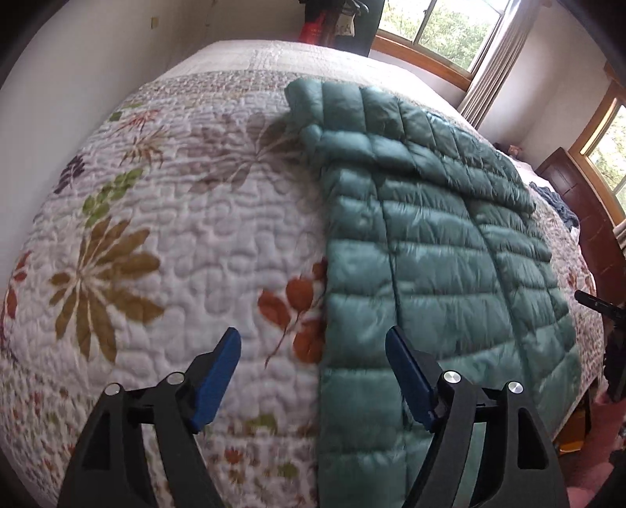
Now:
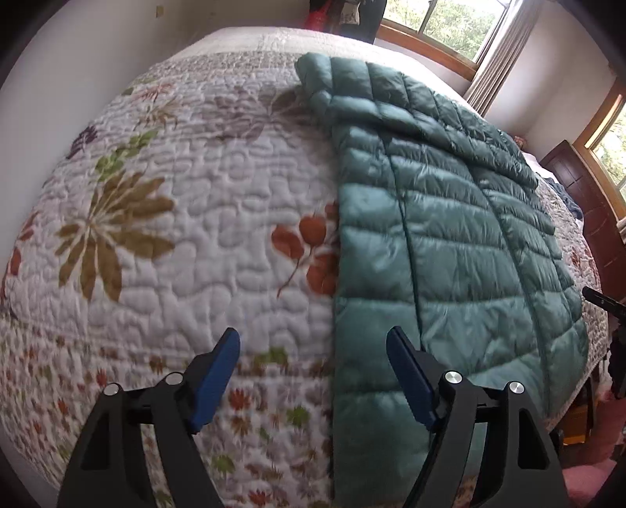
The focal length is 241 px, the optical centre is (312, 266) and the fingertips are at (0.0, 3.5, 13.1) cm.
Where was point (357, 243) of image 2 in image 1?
[344, 313]
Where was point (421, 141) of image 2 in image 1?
[416, 179]
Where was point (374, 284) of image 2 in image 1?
[360, 354]
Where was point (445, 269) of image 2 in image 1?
[434, 328]
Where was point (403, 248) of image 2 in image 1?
[391, 311]
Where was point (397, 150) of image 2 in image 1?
[390, 194]
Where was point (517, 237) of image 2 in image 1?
[512, 277]
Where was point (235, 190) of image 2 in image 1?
[221, 248]
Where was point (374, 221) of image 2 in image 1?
[362, 285]
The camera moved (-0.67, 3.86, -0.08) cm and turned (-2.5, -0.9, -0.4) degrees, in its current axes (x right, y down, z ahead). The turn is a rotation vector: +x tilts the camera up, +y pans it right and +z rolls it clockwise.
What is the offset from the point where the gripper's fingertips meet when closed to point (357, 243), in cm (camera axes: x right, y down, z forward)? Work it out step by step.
Same point in image 1: (344, 313)
Lens distortion: small
Without the rotation = (344, 313) rotated by (2.5, 0.9, 0.4) degrees = (347, 302)
Shift in y = 302 - 243 = 59 px
Pixels from centre = 302 - 266 = 36 px
Depth = (focal length * move down - pixels from centre * move ahead) / shift = (241 * 3.86 - 36 * (-0.08)) / 59 = (930.26 - (-2.88)) / 59 = 933.14 / 59 = 15.8 cm
Right of the camera = (x - centre x) * depth / focal length = (357 - 312) * 15.8 / 241 = 3.0 cm
Down from the camera = (y - centre y) * depth / focal length = (243 - 266) * 15.8 / 241 = -1.5 cm
Offset = (right, down, depth) - fingertips = (3.0, -1.5, 15.8) - (0.0, 3.5, 13.1) = (3.0, -5.0, 2.7) cm
Between the fingers? no
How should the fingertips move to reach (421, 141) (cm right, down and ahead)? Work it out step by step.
Same point in image 1: (416, 179)
Lens distortion: too large to triangulate
Estimated depth ≈ 22.9 cm
Right of the camera ≈ 12.5 cm
Down from the camera ≈ -14.3 cm
Offset = (right, down, depth) - fingertips = (12.5, -14.3, 22.9) - (0.0, 3.5, 13.1) = (12.5, -17.8, 9.8) cm
Between the fingers? no
